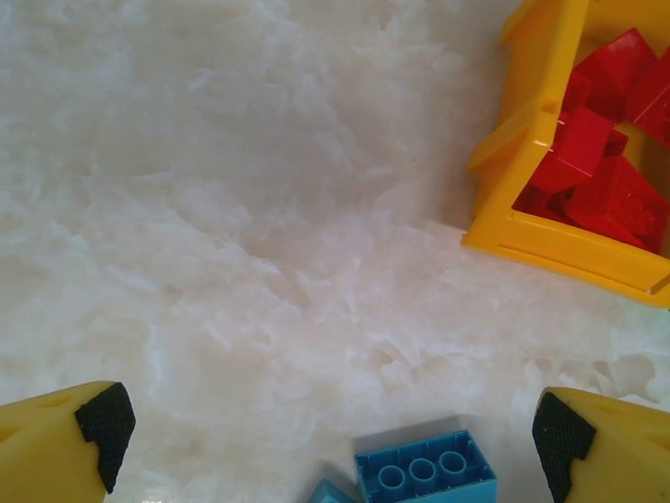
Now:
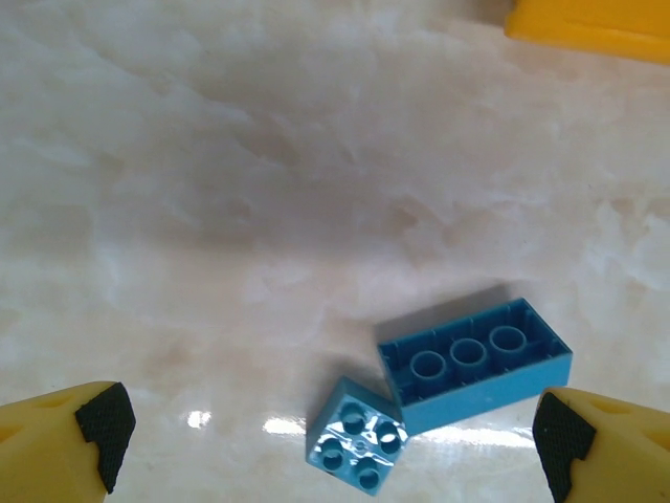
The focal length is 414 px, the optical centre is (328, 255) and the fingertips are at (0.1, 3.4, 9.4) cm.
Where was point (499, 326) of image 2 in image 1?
[447, 451]
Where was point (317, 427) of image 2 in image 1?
out of view
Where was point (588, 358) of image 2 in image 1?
[511, 483]
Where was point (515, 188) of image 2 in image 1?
[466, 343]
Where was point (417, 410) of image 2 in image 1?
out of view
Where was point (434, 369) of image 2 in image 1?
[396, 481]
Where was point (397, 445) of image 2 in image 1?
out of view
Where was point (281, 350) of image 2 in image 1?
[279, 452]
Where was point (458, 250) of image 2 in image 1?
[420, 386]
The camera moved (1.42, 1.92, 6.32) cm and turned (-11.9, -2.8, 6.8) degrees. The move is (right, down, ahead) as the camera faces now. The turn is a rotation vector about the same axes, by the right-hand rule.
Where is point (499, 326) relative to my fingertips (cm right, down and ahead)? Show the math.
Same point in image 1: (447, 451)
Lens distortion: small
Corrected for the turn = (447, 451) rotated by (11.9, 2.8, -6.8) degrees = (477, 341)
Parallax in x = 477 - 499 = -22 px
Pixels from centre = 477 - 328 = 149 px
Depth = (focal length * move right - pixels from centre * move ahead) / parallax = (414 * 1.42 - 149 * 6.32) / (-22) = (587.88 - 941.68) / (-22) = -353.8 / (-22) = 16.1 cm
Right of the camera = (x - centre x) * depth / focal length = (499 - 328) * 16.1 / 414 = 6.7 cm
Down from the camera = (y - centre y) * depth / focal length = (326 - 255) * 16.1 / 414 = 2.8 cm
Offset = (right, down, depth) - fingertips = (6.7, 2.8, 16.1) - (0.1, 3.4, 9.4) = (6.6, -0.6, 6.7) cm
Between the fingers? no
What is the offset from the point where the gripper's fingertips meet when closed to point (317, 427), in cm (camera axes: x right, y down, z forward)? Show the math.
Same point in image 1: out of view, so can't triangulate
Depth ≈ 16.7 cm
Right of the camera = (x - centre x) * depth / focal length = (317 - 328) * 16.7 / 414 = -0.4 cm
Down from the camera = (y - centre y) * depth / focal length = (427 - 255) * 16.7 / 414 = 6.9 cm
Offset = (right, down, depth) - fingertips = (-0.4, 6.9, 16.7) - (0.1, 3.4, 9.4) = (-0.5, 3.5, 7.3) cm
Between the fingers? no
